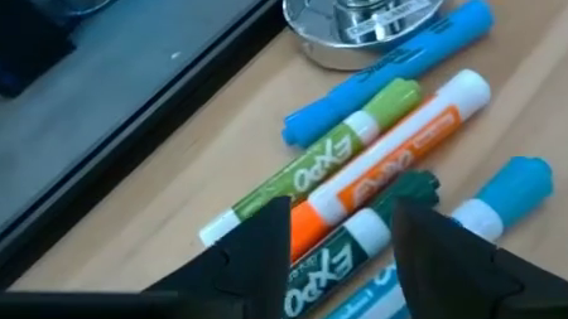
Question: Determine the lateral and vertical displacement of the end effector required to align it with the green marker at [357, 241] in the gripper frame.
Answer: 0.9 centimetres to the right, 3.1 centimetres down.

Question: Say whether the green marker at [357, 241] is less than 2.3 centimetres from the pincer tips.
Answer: Nope.

